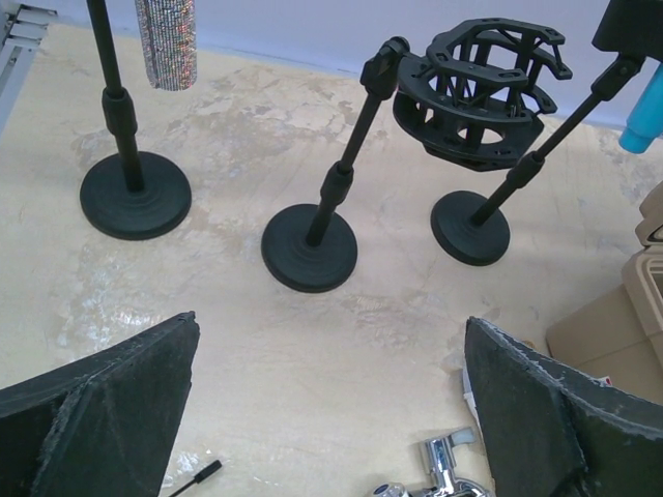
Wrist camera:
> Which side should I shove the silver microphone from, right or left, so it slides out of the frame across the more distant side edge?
Left
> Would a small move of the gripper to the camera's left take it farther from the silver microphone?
No
